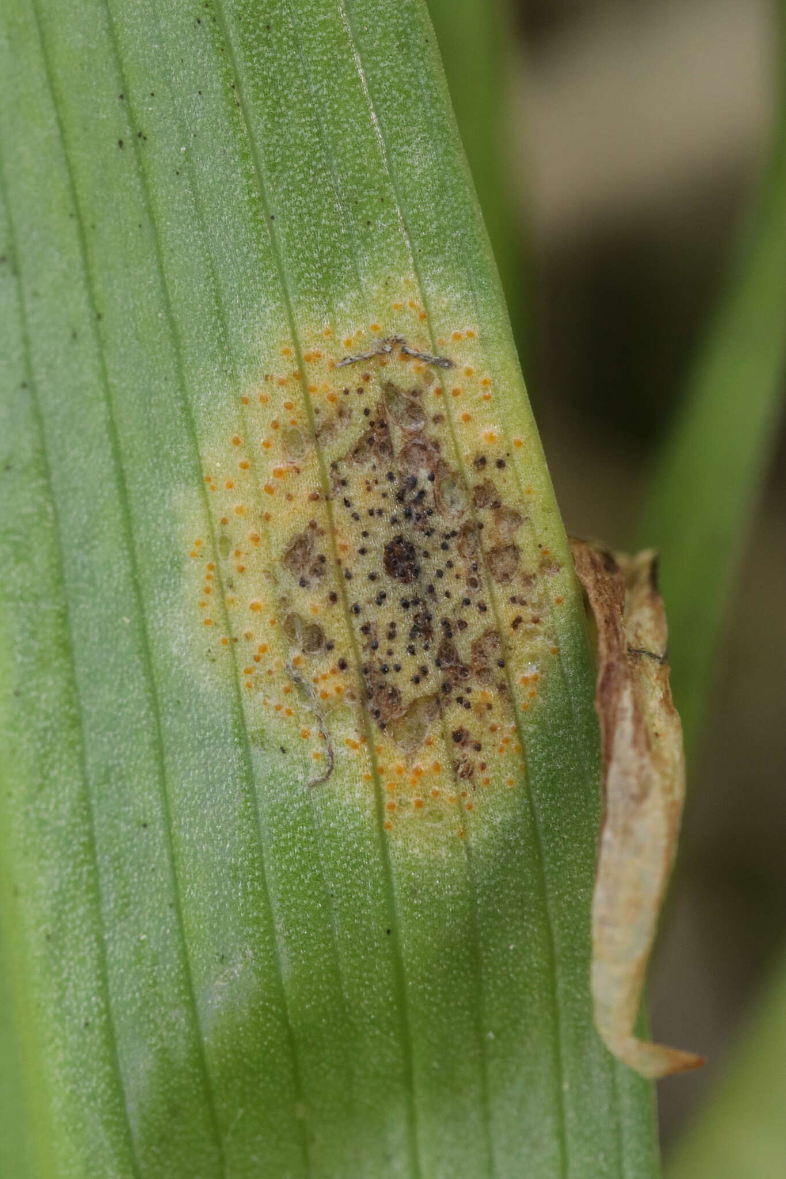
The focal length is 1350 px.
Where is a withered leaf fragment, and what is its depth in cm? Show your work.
Pixel: (633, 795)
Opposite edges: (628, 559), (642, 1073)
Apparent size = √((642 - 628)² + (1073 - 559)²) = 514 px
Actual size ≈ 1.4 cm
Distance from the camera = focal length × actual size / apparent size = 1350 × 1.4 / 514 = 3.7 cm
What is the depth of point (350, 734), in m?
0.039
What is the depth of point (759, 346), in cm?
4.7
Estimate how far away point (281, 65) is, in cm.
3.7
